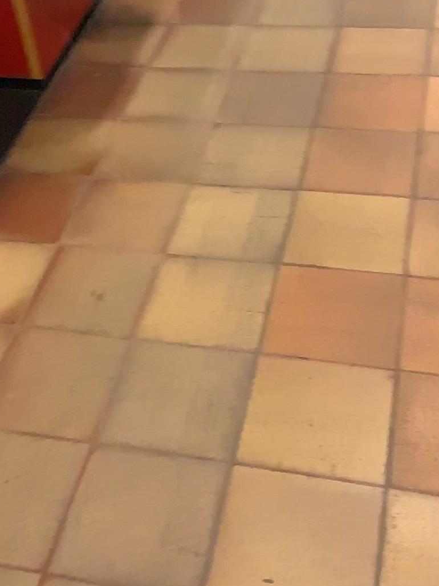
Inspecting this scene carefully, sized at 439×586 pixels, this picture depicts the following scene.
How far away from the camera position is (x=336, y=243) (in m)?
1.94

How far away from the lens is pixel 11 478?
1.57 meters

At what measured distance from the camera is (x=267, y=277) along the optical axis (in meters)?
1.88

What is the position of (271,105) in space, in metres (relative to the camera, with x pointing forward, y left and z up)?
(2.33, -0.13, 0.48)

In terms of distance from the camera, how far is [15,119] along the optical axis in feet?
7.80

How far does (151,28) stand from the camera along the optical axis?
2.65 m

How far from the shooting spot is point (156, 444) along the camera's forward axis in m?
1.60

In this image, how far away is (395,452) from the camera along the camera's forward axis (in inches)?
61.3

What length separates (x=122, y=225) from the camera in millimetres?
2035

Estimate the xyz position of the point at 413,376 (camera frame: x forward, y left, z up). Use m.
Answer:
(1.67, -0.35, -0.15)

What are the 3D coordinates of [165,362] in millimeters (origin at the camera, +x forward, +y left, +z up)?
(1735, 104, -132)

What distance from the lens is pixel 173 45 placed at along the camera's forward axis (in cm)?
257
